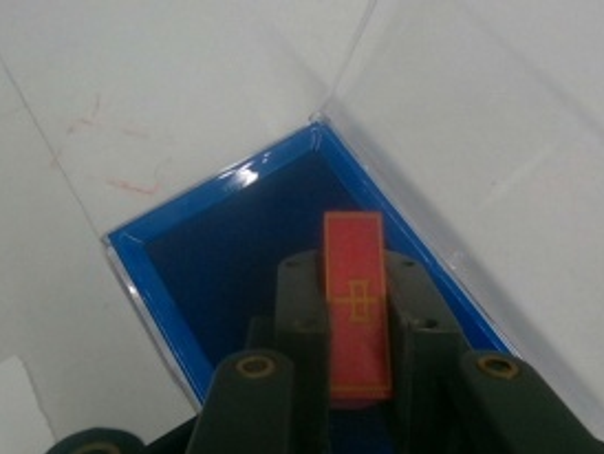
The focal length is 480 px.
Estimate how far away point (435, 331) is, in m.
0.075
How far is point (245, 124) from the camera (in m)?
0.186
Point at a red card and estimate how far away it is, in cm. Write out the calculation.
Location: (353, 265)
Opposite edges: (351, 213), (362, 400)
Size in the image = sqrt((362 - 351)^2 + (400 - 213)^2) = 187 px
Real size: about 3.6 cm
Depth = focal length * real size / size in the image = 480 * 3.6 / 187 = 9.2 cm
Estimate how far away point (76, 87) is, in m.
0.192
